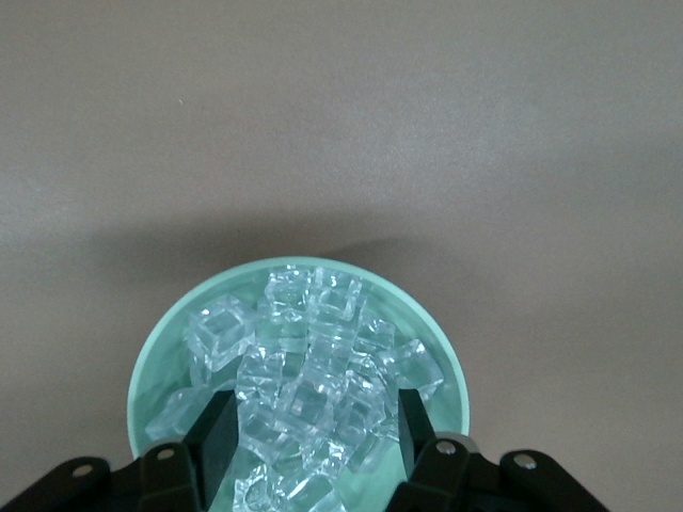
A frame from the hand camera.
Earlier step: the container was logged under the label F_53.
i need the depth for the green bowl at pixel x=160, y=367
Approx. 6.6 inches.
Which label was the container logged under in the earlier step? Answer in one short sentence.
The container was logged under the label F_53.
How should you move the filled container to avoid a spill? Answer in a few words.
Keep it upright and move slowly.
Find the distance between the ice at pixel x=310, y=363 and the camera.
Approx. 7.1 inches.
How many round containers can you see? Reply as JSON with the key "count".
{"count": 1}
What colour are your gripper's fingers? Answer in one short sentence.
The gripper's fingers are black.
